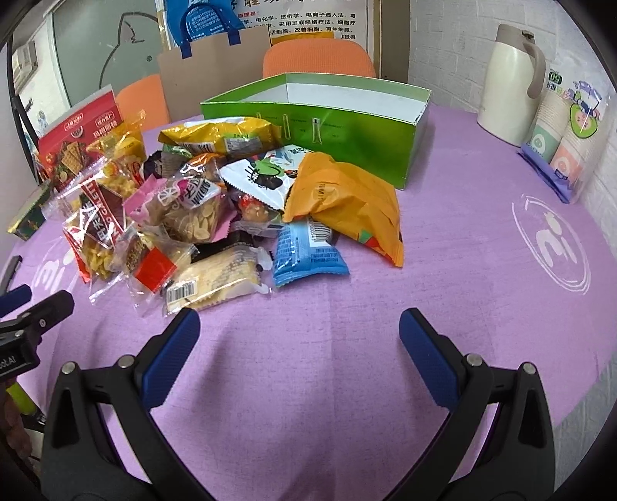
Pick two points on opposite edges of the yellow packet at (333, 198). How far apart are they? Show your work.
Physical size ≈ 7.8 cm
Endpoints: (294, 183), (399, 225)
Apparent size = √((399 − 294)² + (225 − 183)²) = 113 px
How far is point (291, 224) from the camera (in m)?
0.153
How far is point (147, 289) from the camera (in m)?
0.135
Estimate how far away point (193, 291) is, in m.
0.136
